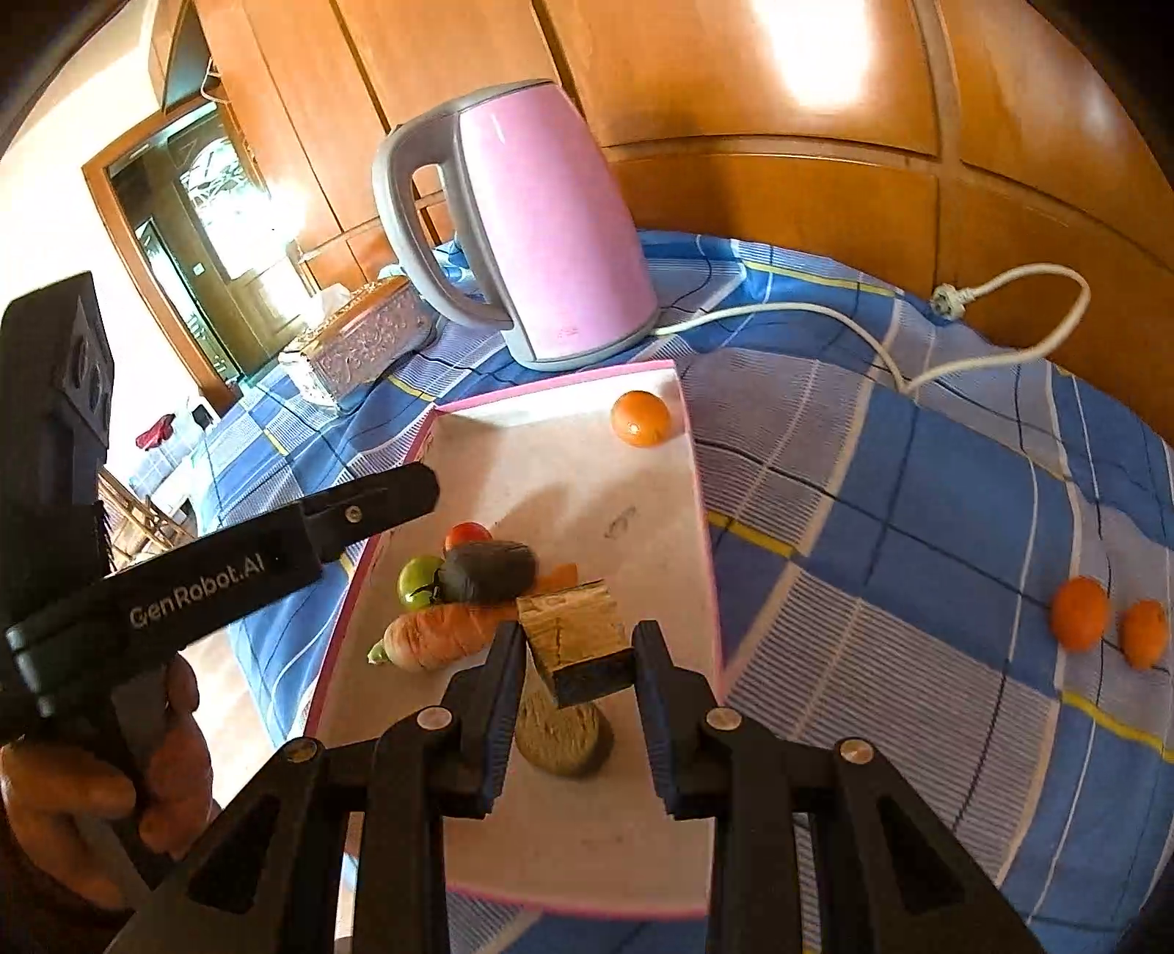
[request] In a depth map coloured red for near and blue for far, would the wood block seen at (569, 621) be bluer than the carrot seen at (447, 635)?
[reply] no
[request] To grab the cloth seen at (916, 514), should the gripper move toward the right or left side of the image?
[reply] right
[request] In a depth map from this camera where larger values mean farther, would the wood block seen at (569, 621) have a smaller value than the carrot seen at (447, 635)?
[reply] yes
